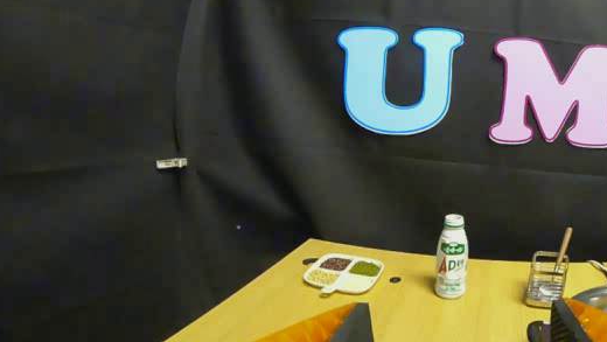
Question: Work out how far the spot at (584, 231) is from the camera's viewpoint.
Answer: 77.4cm, roughly.

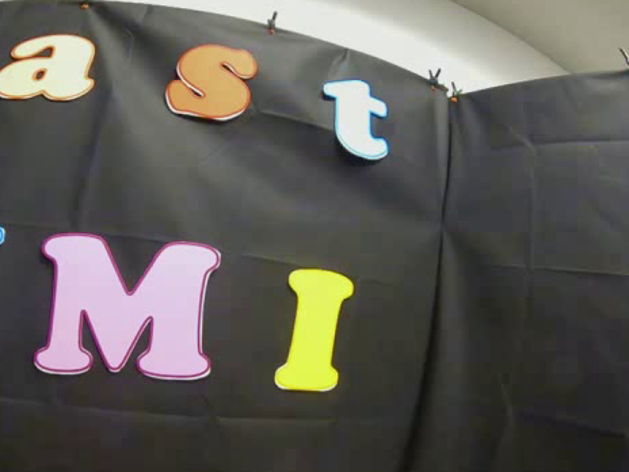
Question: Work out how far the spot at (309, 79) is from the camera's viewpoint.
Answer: 116.2cm, roughly.

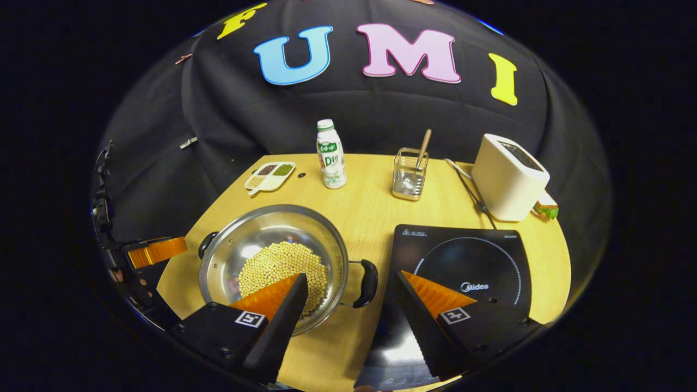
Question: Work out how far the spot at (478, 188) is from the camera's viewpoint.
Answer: 38.9cm, roughly.

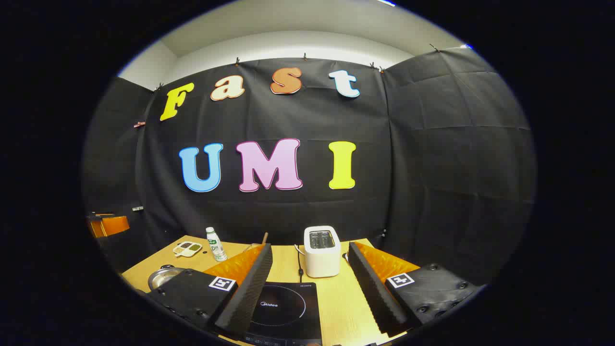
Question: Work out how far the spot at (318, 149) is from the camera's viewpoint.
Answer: 87.0cm, roughly.

